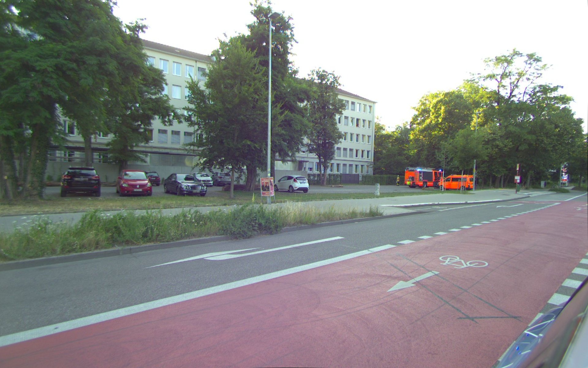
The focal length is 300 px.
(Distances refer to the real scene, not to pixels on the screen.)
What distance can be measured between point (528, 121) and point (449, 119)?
1342 centimetres

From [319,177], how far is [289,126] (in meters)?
24.6

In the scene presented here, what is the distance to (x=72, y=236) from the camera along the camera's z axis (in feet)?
20.6

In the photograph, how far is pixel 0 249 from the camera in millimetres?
5275

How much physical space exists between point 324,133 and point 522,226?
111 feet

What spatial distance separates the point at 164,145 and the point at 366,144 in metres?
41.8

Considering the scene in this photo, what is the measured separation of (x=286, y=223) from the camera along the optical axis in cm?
927

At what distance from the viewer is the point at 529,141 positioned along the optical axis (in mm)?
44434

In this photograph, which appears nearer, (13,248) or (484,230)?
(13,248)

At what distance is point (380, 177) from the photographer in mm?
55799

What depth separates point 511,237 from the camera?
8.01 meters

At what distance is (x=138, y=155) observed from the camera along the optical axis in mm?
30193

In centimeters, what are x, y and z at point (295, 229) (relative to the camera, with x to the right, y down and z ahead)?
(16, 142, 923)

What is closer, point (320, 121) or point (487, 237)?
point (487, 237)

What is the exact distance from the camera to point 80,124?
13.8m

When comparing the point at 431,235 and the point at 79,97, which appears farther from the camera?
the point at 79,97

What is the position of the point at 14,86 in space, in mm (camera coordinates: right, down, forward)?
(-9473, -3105, 10447)

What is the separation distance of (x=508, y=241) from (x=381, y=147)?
230 feet

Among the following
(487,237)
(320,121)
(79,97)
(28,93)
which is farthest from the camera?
(320,121)

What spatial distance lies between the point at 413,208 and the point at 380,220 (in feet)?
15.6

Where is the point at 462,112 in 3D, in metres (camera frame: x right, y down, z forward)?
(34.31, -13.02, 60.46)

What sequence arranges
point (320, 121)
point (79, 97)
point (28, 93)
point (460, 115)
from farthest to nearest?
point (460, 115) → point (320, 121) → point (79, 97) → point (28, 93)

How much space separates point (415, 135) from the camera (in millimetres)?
74650
